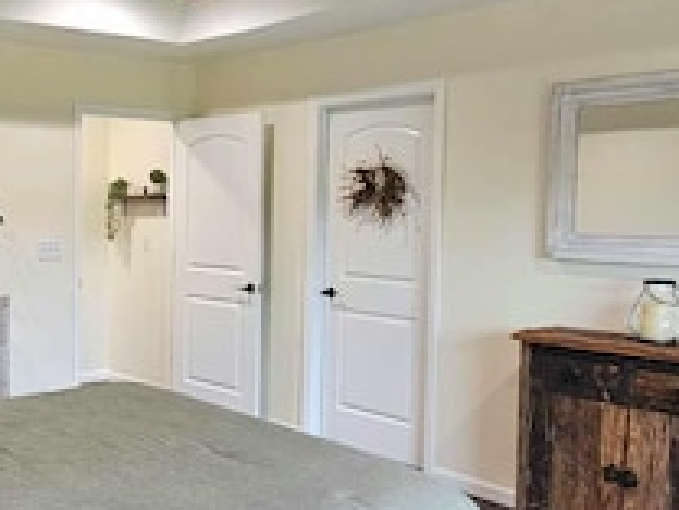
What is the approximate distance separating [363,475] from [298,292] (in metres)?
3.14

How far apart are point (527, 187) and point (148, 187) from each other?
311 cm

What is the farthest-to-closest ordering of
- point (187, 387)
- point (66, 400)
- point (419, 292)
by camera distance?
1. point (187, 387)
2. point (419, 292)
3. point (66, 400)

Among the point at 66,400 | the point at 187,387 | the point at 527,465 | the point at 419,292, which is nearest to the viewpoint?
the point at 66,400

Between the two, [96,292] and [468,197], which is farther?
[96,292]

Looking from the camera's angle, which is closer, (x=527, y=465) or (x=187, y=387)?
(x=527, y=465)

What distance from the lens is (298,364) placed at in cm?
560

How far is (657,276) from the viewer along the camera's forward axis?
425cm

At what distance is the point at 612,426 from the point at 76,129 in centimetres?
333

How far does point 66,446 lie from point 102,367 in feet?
15.3

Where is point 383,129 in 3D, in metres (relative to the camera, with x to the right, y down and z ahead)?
(0.19, -0.68, 5.25)

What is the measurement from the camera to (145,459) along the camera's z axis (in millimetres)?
2456

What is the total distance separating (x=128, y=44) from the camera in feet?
17.5

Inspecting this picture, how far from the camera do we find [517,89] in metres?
4.64

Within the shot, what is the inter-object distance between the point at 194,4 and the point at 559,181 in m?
2.23

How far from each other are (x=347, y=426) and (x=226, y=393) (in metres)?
0.86

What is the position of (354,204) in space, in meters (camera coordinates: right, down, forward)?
(0.04, -0.28, 5.37)

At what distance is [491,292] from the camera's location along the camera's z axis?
15.5ft

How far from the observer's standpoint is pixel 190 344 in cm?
609

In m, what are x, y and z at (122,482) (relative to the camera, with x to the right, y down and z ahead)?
(-0.54, 0.57, 2.26)

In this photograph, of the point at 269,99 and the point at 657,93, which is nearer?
the point at 657,93

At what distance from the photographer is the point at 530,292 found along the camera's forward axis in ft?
15.1

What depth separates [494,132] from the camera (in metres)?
4.72
